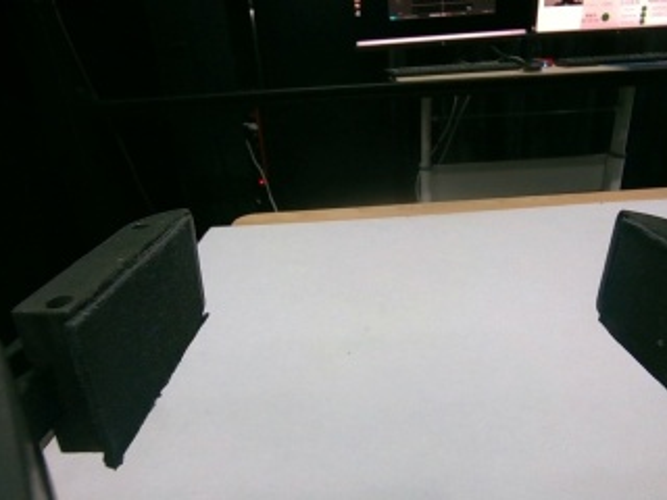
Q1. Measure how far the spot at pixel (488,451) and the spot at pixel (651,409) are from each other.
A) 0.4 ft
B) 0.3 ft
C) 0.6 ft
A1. B

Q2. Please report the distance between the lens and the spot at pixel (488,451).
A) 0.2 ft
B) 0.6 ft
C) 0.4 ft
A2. B

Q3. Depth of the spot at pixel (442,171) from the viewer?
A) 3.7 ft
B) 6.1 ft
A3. B

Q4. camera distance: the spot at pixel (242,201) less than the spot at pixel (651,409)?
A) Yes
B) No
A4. B

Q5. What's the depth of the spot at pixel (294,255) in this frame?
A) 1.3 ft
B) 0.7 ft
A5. A

